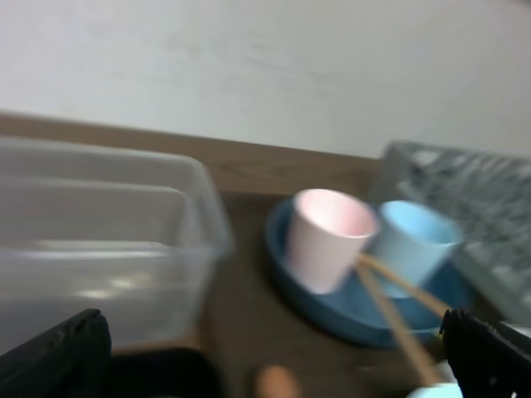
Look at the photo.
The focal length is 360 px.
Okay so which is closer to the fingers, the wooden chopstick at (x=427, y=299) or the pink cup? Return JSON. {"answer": "pink cup"}
